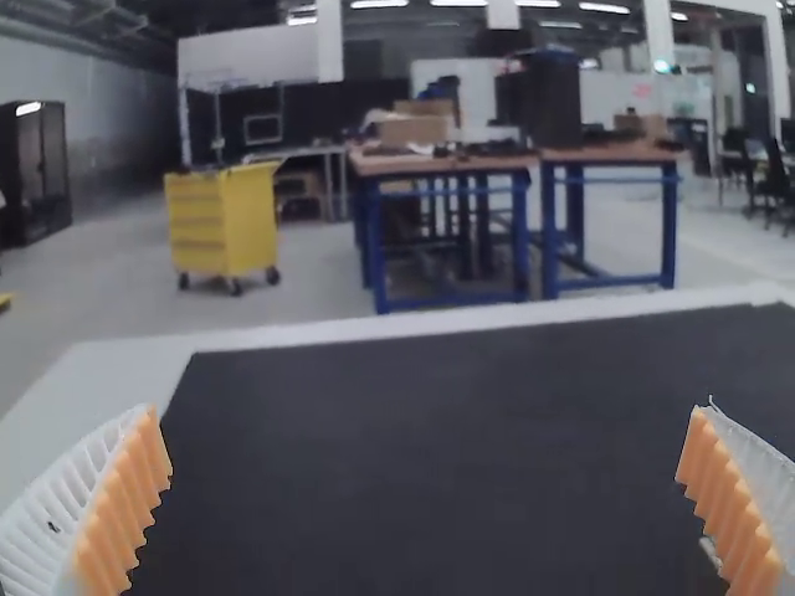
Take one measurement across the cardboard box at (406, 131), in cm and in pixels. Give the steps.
Physical span ≈ 40.1 cm
Endpoints: (379, 134), (447, 127)
Span in pixels = √((447 − 379)² + (134 − 127)²) = 68 px
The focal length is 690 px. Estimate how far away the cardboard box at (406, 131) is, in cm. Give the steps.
Distance = focal length × physical span ÷ span in pixels = 690 × 40.1 ÷ 68 = 406.9 cm
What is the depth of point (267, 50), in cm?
751.6
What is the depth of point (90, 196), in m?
7.827
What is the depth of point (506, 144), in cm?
330.1
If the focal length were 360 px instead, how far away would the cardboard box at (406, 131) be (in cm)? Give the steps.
Distance = focal length × physical span ÷ span in pixels = 360 × 40.1 ÷ 68 = 212.3 cm
